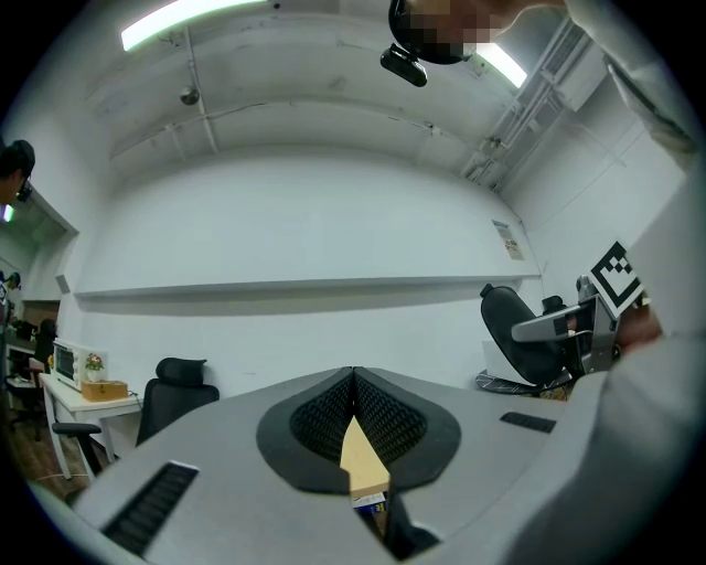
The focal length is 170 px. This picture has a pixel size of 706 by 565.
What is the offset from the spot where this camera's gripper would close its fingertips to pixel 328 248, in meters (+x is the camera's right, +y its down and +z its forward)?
(-0.170, -0.281, 0.933)

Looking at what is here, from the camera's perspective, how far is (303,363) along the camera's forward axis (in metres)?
0.919

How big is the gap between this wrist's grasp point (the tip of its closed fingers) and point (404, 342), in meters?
1.073

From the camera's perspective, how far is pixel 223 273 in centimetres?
85.8

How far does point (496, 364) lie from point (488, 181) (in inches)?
110.54

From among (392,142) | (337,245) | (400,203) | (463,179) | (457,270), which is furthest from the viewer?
(463,179)

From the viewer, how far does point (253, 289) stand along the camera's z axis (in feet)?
3.226

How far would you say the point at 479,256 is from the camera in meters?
1.329

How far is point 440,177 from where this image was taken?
1.763 meters

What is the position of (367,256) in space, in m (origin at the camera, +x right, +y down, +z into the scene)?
(0.093, -0.182, 1.074)

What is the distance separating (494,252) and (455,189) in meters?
0.928

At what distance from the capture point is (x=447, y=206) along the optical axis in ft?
4.971

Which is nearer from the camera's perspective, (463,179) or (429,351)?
(429,351)

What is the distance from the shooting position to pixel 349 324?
3.443 ft

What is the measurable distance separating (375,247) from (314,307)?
567mm

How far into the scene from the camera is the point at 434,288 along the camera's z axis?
4.175ft

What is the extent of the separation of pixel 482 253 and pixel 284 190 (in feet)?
6.121

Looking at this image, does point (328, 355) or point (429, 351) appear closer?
point (328, 355)

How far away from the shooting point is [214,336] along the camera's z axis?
0.861m

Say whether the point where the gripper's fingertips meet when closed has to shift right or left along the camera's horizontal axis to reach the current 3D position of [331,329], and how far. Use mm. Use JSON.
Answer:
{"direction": "left", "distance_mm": 147}

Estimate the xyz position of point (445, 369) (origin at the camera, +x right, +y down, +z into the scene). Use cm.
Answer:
(66.3, 61.5, 104.7)

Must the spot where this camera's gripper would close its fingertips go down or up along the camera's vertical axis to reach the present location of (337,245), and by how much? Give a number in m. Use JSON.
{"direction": "up", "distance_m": 0.307}

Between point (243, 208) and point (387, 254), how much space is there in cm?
112.3

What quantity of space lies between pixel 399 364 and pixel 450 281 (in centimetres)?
79.8

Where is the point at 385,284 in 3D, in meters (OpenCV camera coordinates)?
(0.223, -0.002, 1.152)

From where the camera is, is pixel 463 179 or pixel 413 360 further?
pixel 463 179

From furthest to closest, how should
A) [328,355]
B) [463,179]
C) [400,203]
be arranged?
[463,179] → [400,203] → [328,355]
